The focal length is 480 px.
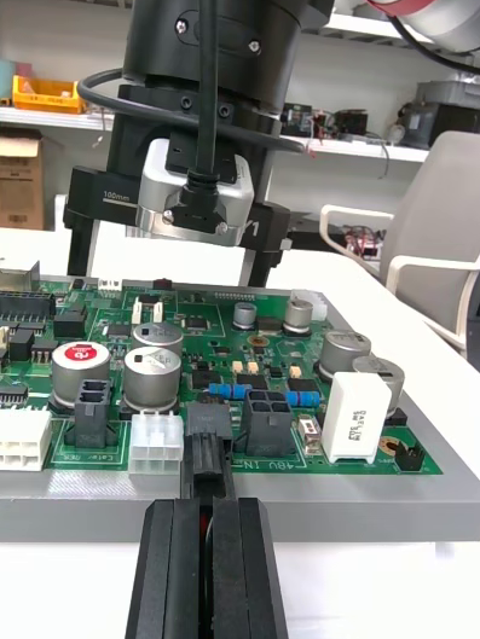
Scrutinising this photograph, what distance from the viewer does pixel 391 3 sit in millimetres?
296

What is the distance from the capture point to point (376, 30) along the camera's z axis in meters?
2.26

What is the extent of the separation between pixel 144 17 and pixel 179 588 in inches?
9.34

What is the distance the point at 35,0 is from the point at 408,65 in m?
2.07

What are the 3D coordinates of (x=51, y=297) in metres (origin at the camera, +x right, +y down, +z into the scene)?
(-0.086, -0.010, 0.213)

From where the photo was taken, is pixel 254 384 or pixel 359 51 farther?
pixel 359 51

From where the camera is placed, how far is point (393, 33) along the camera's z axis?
90.34 inches

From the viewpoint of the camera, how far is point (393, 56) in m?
2.71

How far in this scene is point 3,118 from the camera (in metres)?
2.07

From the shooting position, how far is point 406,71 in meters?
2.76

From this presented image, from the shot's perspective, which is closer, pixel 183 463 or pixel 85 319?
pixel 183 463

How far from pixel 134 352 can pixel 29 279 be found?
4.03 inches

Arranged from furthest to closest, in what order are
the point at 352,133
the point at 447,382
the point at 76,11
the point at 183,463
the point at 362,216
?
the point at 352,133
the point at 76,11
the point at 362,216
the point at 447,382
the point at 183,463

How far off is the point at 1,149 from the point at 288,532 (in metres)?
2.43

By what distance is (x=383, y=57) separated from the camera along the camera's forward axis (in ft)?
8.88

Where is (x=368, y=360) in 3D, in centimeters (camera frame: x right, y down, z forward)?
(4.6, 1.5, 17.5)

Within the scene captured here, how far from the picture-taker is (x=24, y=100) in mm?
2096
